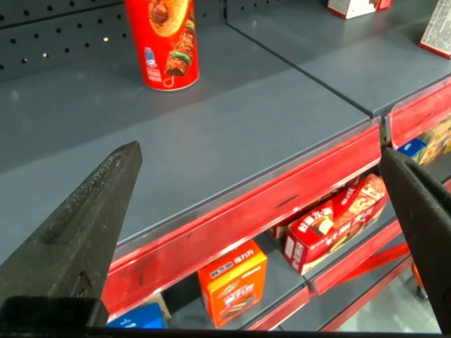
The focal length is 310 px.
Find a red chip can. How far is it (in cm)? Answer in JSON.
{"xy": [162, 18], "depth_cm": 28.9}
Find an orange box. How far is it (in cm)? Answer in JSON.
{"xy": [232, 277], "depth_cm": 47.0}
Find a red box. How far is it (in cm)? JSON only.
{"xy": [328, 225], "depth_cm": 60.4}
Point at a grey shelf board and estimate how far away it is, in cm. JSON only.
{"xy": [27, 130], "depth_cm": 30.8}
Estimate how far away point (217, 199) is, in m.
0.249
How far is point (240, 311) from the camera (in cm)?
57.4
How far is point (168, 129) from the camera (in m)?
0.308
